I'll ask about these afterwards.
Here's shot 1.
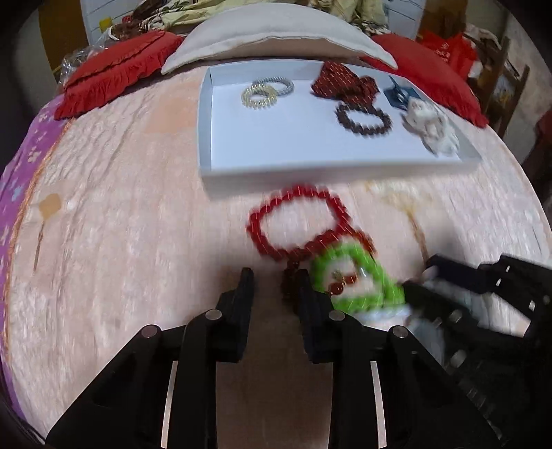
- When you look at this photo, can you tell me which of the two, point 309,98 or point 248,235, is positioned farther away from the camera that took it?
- Point 309,98 is more distant.
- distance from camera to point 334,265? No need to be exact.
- About 5 in.
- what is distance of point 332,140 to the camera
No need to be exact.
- About 7 in.
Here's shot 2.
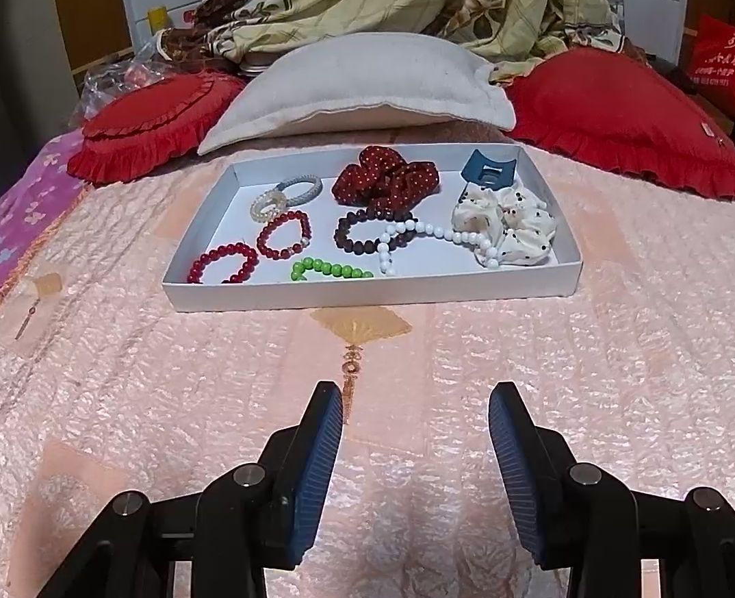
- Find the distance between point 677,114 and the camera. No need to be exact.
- That's 16 in.
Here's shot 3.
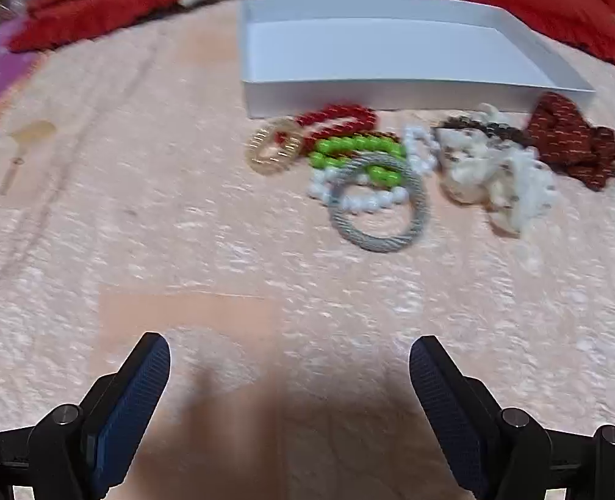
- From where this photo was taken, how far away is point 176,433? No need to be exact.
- Somewhere near 6 in.
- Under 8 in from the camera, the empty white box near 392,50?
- Nope
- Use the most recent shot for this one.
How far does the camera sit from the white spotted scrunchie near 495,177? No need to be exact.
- Around 8 in.
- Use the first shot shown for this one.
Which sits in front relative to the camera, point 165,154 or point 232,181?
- Point 232,181 is closer.
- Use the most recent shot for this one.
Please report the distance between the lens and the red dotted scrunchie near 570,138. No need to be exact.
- The camera is 9 in from the red dotted scrunchie near 570,138.
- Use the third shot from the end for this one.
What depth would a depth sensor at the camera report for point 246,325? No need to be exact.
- 3 in or so.
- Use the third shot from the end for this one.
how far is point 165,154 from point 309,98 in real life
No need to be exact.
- Approximately 7 in.
